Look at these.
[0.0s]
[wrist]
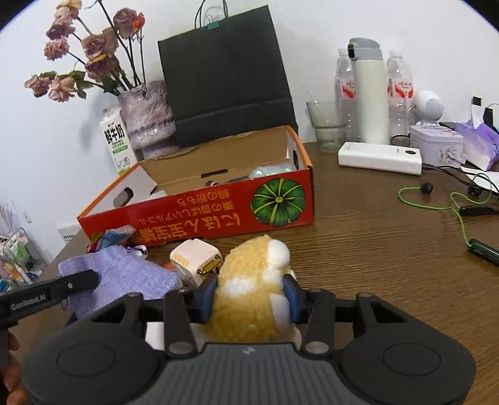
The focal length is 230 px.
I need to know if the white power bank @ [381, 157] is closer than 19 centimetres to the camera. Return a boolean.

false

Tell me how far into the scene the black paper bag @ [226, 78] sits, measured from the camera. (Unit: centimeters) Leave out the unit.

39.4

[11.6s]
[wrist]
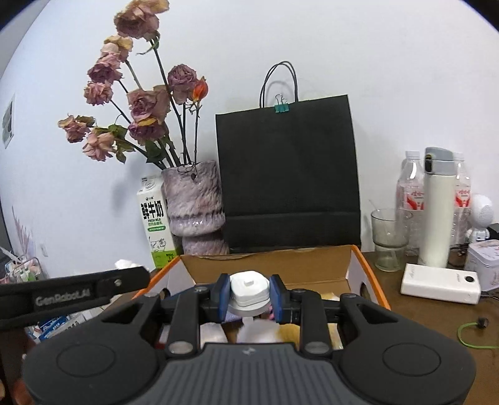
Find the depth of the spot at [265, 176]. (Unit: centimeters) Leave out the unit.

41.3

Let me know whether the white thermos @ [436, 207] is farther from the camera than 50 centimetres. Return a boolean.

false

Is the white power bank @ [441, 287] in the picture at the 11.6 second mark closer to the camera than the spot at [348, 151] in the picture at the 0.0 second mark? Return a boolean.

true

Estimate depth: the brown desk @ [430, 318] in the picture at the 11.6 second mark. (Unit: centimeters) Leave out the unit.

24.1

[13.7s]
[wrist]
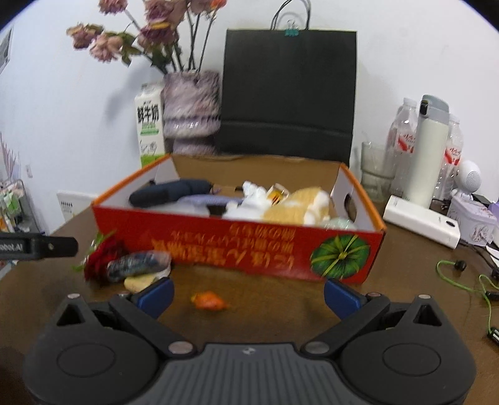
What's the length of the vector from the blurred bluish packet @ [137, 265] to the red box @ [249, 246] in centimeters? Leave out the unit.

11.3

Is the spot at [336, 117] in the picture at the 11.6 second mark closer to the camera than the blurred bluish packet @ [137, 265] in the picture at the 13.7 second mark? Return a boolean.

false

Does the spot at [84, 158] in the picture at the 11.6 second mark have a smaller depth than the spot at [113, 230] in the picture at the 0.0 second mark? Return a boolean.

false

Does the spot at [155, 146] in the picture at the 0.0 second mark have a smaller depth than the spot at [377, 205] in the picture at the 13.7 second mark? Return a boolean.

false

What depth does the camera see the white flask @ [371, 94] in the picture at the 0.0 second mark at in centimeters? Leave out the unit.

32.5

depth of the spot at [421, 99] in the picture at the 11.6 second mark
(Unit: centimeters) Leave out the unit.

35.4

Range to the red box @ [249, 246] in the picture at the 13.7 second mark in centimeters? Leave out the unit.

22.1

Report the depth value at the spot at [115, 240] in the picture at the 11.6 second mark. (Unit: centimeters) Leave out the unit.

74.2

